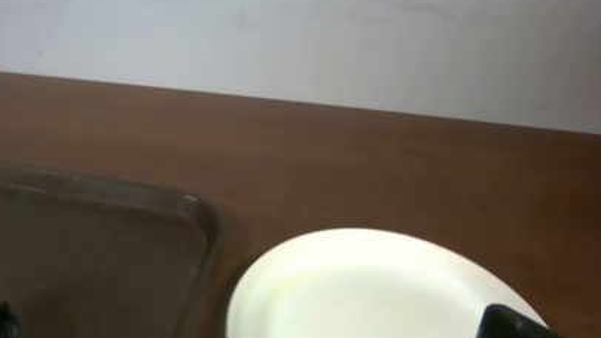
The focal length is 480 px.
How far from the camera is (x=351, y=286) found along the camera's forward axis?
0.34m

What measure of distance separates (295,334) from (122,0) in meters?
0.46

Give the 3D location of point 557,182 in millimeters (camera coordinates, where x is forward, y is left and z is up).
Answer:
(522, -258, -13)

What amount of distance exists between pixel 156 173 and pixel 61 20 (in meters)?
0.29

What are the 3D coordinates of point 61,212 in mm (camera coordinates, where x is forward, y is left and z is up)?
(373, 194, -35)

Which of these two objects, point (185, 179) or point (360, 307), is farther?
point (185, 179)

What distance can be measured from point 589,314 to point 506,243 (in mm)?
78

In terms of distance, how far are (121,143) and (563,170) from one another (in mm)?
468

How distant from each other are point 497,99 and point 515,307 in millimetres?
365

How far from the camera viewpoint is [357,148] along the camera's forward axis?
1.758 feet

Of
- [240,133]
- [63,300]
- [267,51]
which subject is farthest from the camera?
[267,51]

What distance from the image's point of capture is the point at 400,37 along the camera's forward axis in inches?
22.99

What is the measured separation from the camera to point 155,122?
0.53 metres

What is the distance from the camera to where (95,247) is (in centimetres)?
34.5

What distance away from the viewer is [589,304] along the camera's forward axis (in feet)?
1.21

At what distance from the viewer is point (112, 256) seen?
340 millimetres

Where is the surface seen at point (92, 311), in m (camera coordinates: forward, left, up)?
(0.295, 0.132, -0.091)

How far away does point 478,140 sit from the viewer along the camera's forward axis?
23.08 inches

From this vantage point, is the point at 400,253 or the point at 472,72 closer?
the point at 400,253

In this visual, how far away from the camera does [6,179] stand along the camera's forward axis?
0.40 m

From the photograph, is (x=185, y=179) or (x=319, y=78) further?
(x=319, y=78)

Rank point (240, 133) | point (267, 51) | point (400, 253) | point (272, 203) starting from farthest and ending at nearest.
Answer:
point (267, 51)
point (240, 133)
point (272, 203)
point (400, 253)

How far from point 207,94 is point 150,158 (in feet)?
0.57
